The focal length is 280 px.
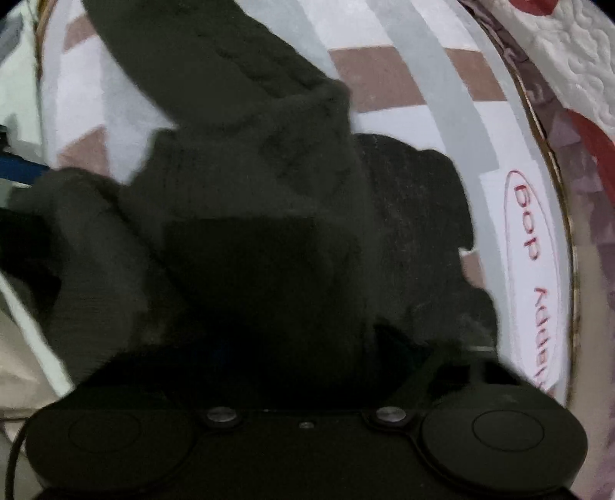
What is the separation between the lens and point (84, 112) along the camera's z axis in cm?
17.0

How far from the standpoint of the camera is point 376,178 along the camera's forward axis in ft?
0.658

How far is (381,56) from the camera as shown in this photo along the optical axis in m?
0.196

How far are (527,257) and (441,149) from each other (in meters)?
0.143

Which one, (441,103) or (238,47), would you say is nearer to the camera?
(238,47)

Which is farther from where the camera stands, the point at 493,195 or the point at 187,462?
the point at 493,195

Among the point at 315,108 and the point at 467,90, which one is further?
the point at 467,90

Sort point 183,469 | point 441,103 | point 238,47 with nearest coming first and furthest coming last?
1. point 183,469
2. point 238,47
3. point 441,103

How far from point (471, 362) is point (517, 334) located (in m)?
0.229

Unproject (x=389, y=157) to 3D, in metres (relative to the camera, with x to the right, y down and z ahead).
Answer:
(0.064, -0.085, 0.201)

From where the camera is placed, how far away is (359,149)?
0.194 meters

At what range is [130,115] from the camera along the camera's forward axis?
17.7 cm

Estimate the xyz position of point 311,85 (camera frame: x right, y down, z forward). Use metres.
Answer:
(0.005, -0.134, 0.181)

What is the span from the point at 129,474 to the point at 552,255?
371 millimetres

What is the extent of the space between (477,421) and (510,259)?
238 millimetres

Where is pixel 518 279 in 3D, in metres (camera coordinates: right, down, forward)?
(0.210, 0.009, 0.229)

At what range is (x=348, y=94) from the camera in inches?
7.55

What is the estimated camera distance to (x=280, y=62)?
17.6 cm

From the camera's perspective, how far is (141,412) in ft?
0.179

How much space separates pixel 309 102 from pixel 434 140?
0.359ft

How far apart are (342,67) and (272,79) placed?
0.205 ft

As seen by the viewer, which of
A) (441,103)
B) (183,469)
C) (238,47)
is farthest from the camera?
(441,103)

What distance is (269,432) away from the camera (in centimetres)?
5.4
